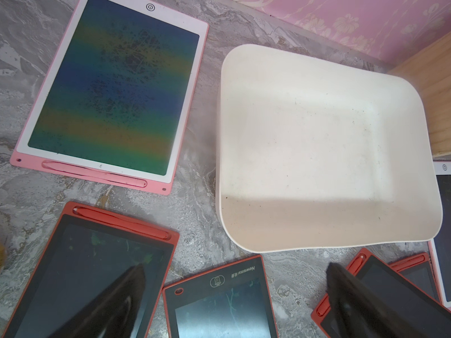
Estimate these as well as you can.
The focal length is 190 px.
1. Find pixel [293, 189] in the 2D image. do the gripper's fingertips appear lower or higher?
In the 2D image, the gripper's fingertips appear lower than pixel [293, 189].
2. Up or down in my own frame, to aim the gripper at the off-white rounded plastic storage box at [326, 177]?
In the end effector's frame, pointing straight at the off-white rounded plastic storage box at [326, 177] requires the gripper to move down.
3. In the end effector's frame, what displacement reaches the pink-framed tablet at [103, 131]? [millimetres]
Go 181 mm to the left, 10 mm up and 190 mm forward.
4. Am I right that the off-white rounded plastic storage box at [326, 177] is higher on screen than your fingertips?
Yes.
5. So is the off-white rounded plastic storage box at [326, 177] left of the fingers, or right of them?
My answer: right.
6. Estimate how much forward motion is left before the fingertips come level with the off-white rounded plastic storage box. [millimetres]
Something like 232 mm.
